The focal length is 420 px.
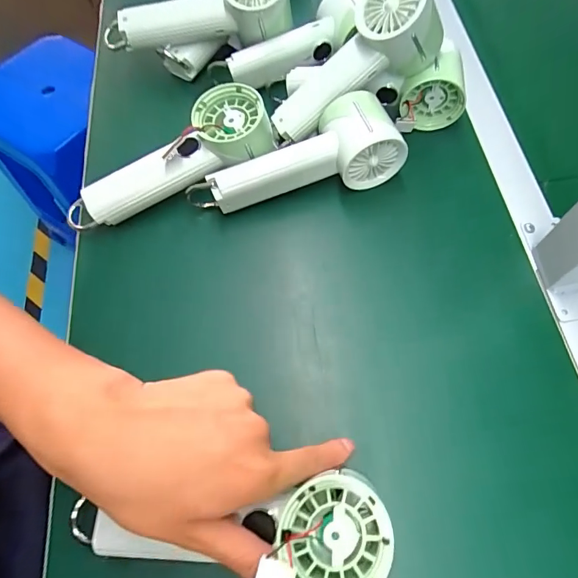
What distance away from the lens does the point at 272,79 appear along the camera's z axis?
0.423 metres

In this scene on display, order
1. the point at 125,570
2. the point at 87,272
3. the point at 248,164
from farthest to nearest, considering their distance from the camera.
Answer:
the point at 87,272 > the point at 248,164 > the point at 125,570

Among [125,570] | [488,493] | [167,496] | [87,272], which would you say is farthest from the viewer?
[488,493]

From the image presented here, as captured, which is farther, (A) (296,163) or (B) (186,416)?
(A) (296,163)

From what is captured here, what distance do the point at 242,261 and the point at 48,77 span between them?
2.353ft

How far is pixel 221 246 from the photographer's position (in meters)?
0.410

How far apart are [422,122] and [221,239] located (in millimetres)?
237

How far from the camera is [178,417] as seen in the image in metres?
0.235

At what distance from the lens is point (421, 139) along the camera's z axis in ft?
1.361

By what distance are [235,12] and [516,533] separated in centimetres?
62.1

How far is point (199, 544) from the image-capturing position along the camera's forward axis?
22.9 cm

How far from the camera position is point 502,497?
0.455 m

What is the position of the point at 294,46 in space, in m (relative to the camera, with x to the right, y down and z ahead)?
(0.007, -0.253, 0.425)

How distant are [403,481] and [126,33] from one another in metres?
0.577

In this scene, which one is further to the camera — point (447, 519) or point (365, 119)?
point (447, 519)

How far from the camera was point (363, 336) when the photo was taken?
47.8 centimetres

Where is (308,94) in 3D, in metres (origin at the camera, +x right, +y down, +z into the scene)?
(0.019, -0.190, 0.400)

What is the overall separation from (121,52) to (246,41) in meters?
0.130

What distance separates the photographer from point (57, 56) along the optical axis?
86.4cm

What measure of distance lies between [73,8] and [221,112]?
43.86 inches

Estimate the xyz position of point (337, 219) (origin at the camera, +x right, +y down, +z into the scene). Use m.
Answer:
(0.049, -0.070, 0.408)

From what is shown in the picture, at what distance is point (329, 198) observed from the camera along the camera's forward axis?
39.3 cm

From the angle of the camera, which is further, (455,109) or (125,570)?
(455,109)
